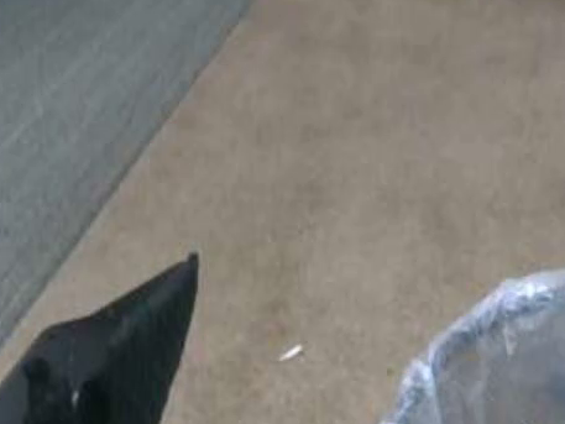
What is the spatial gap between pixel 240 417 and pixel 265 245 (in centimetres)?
23.6

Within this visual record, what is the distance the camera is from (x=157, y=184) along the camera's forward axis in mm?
977

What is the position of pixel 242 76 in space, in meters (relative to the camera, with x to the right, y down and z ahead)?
(-0.069, -0.195, 1.231)

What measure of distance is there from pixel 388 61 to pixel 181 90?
0.404 m

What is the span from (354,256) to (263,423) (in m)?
0.234

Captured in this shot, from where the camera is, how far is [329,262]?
77.9cm

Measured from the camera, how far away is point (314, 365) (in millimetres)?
659

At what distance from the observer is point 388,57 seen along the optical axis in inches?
47.79

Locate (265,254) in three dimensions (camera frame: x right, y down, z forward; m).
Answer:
(-0.019, 0.043, 0.811)

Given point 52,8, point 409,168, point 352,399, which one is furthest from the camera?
point 52,8

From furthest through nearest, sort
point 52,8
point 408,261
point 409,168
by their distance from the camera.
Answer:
point 52,8, point 409,168, point 408,261

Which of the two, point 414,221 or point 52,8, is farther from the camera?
point 52,8

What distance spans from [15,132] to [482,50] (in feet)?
2.864

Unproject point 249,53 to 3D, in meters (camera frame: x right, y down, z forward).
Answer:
(-0.060, -0.240, 1.299)

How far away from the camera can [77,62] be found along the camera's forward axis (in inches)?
54.58

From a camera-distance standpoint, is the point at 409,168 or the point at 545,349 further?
the point at 409,168

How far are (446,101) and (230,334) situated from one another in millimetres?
547

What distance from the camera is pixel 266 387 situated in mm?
647

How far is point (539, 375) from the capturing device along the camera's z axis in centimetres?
29.2

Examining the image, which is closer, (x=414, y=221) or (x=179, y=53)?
(x=414, y=221)

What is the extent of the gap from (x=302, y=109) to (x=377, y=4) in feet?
1.475

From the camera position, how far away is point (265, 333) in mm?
707

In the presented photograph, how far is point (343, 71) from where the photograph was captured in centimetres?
118.9
